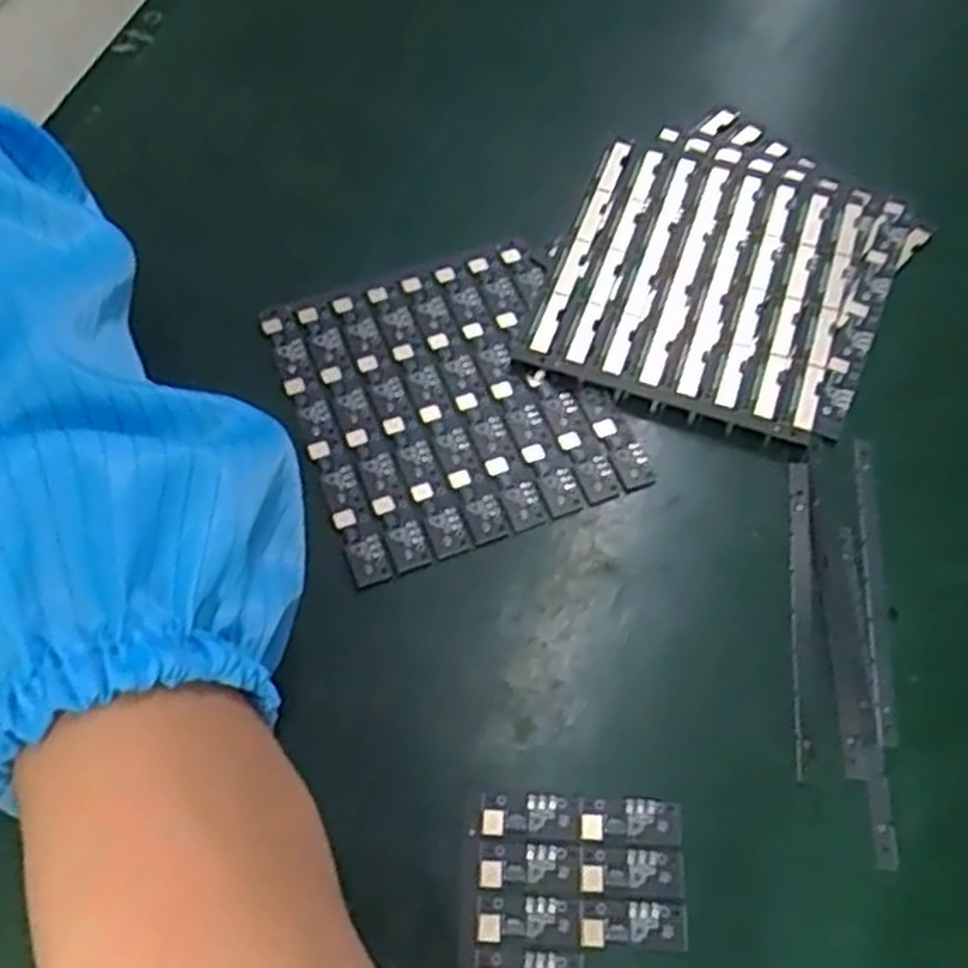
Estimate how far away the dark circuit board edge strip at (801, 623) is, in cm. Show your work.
Edge pixels: (800, 462), (804, 781)
Actual size ≈ 9.1 cm
Size in the image = √((804 - 800)² + (781 - 462)²) = 319 px
Focal length ≈ 950 px
Distance from the camera = focal length × actual size / size in the image = 950 × 9.1 / 319 = 27.1 cm
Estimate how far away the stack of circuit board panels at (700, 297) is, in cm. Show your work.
Edge pixels: (578, 212), (870, 350)
Actual size ≈ 11.0 cm
Size in the image = √((870 - 578)² + (350 - 212)²) = 323 px
Distance from the camera = focal length × actual size / size in the image = 950 × 11.0 / 323 = 32.4 cm
